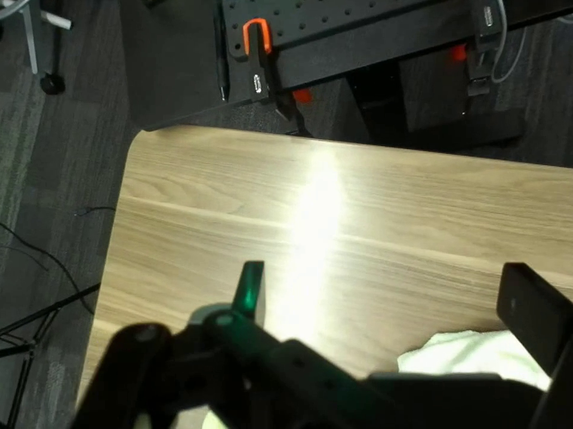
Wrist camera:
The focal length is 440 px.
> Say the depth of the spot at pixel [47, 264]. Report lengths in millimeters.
1556
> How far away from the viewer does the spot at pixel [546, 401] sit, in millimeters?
77
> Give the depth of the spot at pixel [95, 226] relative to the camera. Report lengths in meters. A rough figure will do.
1.51
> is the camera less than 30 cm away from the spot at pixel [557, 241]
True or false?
false
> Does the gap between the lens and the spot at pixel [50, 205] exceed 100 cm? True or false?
true
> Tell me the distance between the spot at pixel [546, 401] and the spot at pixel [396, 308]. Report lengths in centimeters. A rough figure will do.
41
